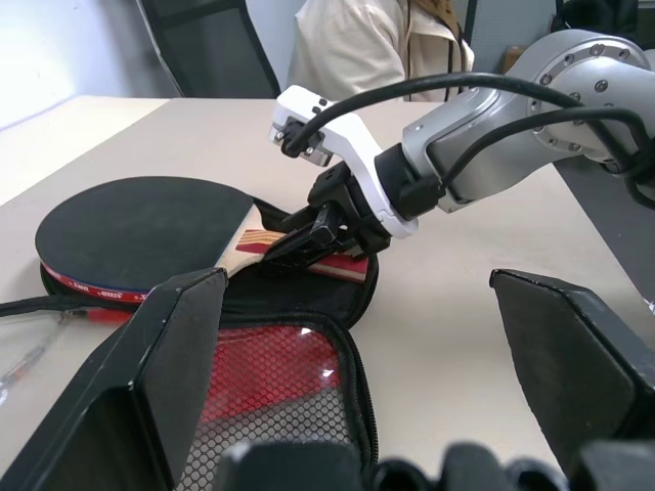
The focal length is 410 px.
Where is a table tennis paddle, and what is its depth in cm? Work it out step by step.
Position in the image: (128, 234)
Opposite edges: (43, 266), (253, 204)
Size in pixels = sqrt((253 - 43)^2 + (266 - 204)^2) = 219 px
Actual size: about 15.9 cm
Distance from the camera = focal length * actual size / size in pixels = 410 * 15.9 / 219 = 29.8 cm
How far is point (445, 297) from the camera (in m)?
0.294
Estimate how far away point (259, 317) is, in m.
0.268
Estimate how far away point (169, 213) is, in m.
0.333
